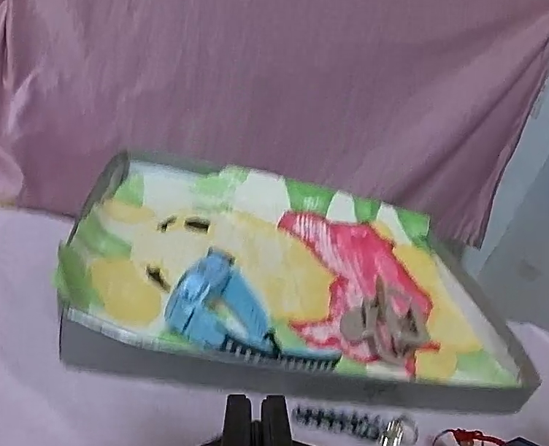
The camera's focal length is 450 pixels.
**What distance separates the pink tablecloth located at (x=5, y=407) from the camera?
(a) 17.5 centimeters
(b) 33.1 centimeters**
(a) 17.5 centimeters

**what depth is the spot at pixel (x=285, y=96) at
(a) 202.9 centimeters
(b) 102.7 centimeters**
(b) 102.7 centimeters

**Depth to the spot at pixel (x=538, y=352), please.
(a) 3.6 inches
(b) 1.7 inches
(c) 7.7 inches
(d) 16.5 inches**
(d) 16.5 inches

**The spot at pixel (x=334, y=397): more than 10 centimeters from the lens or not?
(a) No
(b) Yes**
(b) Yes

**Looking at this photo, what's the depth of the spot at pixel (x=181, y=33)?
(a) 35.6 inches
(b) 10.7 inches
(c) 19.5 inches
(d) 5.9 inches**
(a) 35.6 inches

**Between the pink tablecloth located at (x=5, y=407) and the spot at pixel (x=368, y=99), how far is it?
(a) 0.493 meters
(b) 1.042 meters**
(b) 1.042 meters

